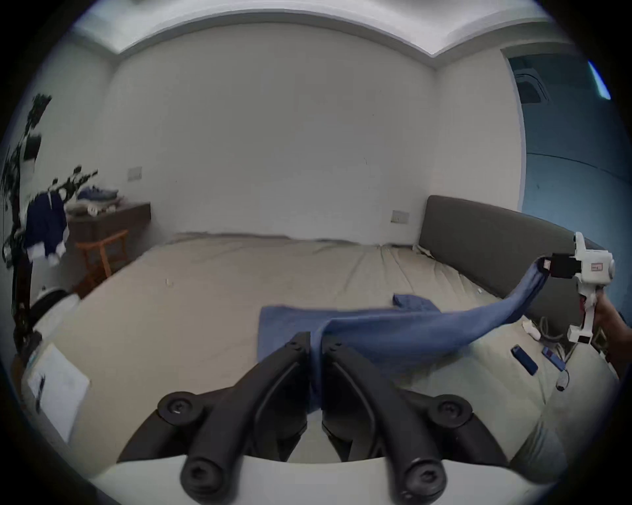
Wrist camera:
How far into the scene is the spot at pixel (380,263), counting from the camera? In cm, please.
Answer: about 105.1 centimetres
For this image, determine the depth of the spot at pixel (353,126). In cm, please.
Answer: about 113.3 centimetres
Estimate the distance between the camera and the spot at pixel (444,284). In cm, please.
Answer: about 84.2 centimetres
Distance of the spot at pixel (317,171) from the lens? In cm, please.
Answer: about 121.8 centimetres
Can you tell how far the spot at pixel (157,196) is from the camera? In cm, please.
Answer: about 103.7 centimetres
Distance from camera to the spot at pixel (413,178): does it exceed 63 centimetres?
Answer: yes
